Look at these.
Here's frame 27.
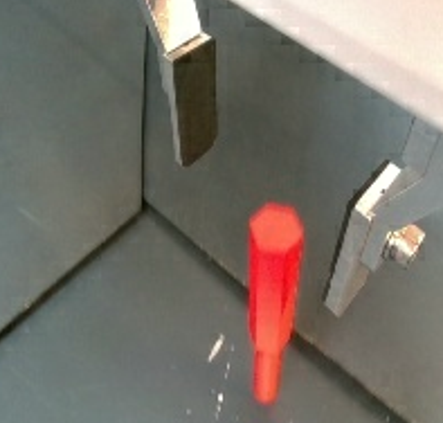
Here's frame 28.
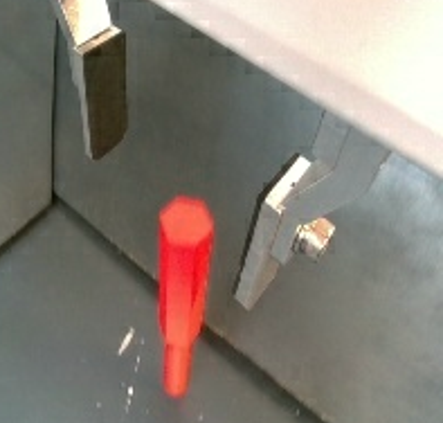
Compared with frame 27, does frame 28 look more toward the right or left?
right
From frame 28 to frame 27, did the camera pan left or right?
left
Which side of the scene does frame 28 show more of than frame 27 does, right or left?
right
